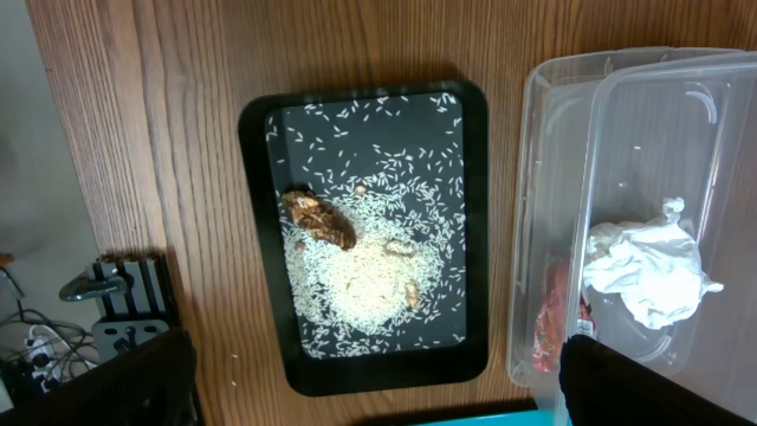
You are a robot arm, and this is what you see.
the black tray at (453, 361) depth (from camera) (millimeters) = 395
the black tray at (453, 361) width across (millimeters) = 205
